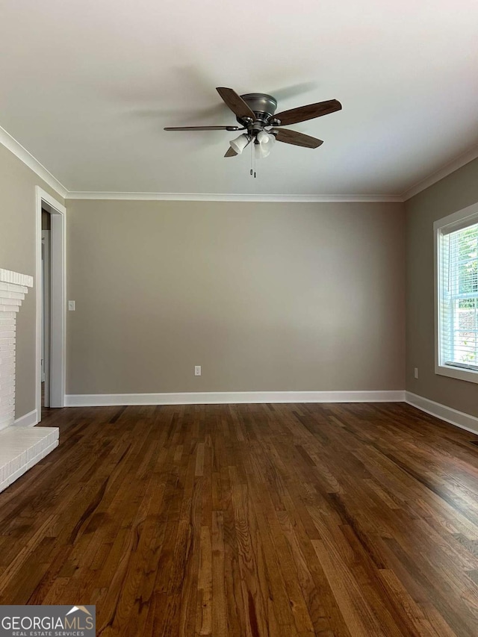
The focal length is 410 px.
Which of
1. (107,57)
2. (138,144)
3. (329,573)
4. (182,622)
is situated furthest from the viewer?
(138,144)

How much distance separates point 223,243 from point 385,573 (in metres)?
4.13

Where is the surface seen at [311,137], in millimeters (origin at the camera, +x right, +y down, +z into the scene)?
(514, -1275, 2906)

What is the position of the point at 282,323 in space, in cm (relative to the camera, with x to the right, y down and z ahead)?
(55, 7, 522)

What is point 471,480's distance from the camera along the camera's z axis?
2674 millimetres

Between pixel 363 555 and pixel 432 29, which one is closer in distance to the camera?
pixel 363 555

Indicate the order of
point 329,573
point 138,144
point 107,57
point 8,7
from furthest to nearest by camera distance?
point 138,144
point 107,57
point 8,7
point 329,573

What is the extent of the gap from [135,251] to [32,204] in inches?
52.4

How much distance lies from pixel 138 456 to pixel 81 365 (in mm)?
2303

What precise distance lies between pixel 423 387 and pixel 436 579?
3.45m

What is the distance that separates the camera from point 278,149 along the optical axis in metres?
3.70

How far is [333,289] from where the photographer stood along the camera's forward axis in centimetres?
528

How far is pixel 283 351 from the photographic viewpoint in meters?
5.21

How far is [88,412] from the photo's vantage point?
4684 millimetres

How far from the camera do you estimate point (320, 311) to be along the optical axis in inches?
207

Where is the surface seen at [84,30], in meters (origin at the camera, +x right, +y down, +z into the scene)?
(-0.81, -1.52, 2.17)

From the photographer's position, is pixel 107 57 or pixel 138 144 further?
pixel 138 144

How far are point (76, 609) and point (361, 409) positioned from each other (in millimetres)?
3908

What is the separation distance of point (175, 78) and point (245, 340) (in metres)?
3.18

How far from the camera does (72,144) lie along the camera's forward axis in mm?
3607

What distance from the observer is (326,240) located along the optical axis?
5.28 m

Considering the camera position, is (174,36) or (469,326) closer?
(174,36)

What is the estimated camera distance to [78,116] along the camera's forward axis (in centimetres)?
310
